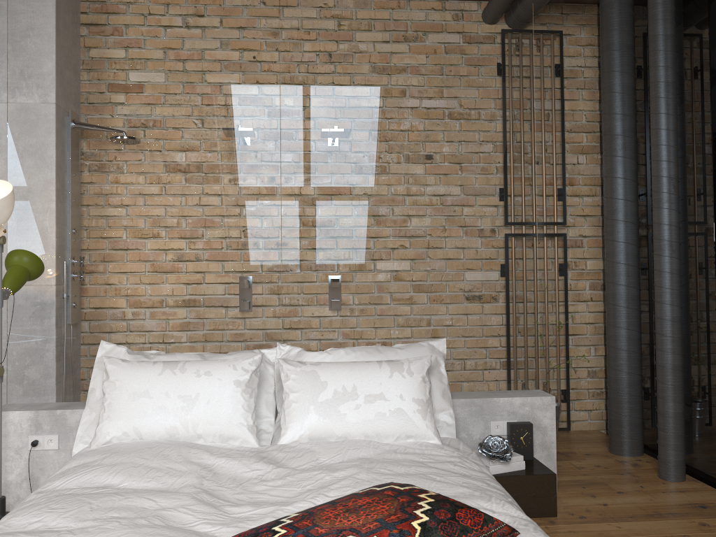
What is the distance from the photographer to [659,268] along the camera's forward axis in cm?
340

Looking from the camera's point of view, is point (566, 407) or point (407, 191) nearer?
point (407, 191)

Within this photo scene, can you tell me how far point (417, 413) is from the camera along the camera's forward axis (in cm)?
273

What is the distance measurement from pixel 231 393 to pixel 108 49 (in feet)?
6.38

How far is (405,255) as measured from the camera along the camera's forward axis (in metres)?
3.38

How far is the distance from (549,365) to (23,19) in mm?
3878

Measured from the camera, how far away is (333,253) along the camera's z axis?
334 cm

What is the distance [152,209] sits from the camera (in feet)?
10.7

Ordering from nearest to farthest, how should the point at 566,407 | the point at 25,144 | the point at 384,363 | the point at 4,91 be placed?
the point at 384,363 < the point at 25,144 < the point at 4,91 < the point at 566,407

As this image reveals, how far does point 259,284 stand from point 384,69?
1356mm

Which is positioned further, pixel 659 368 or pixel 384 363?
pixel 659 368

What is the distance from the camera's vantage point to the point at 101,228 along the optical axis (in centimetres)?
325

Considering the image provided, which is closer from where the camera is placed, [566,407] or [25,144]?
[25,144]

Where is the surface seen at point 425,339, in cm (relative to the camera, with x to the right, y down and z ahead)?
(37, 39, 337)

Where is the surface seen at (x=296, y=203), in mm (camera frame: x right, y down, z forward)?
(-333, -351, 3332)

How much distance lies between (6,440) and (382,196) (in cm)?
223

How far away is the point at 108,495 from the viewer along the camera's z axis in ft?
6.62

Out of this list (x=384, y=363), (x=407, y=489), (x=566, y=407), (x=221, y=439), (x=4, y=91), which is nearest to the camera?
(x=407, y=489)

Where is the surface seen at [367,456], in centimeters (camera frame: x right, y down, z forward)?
(4, 77, 252)

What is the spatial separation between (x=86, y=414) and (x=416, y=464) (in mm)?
1543

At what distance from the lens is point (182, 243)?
10.8 ft

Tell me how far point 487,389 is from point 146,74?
249cm

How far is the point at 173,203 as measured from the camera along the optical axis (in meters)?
3.28
